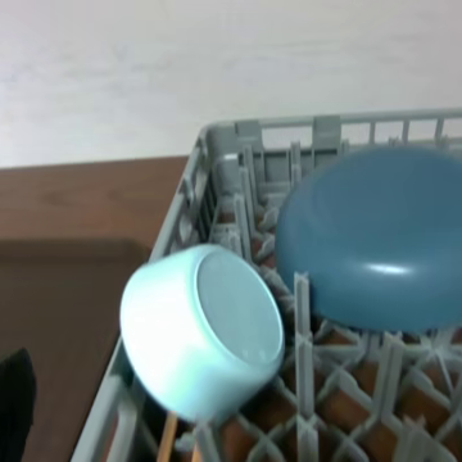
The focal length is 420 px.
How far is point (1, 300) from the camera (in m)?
0.43
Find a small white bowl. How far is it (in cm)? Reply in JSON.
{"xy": [202, 327], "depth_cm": 23.0}
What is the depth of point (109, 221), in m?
0.53
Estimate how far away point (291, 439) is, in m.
0.28
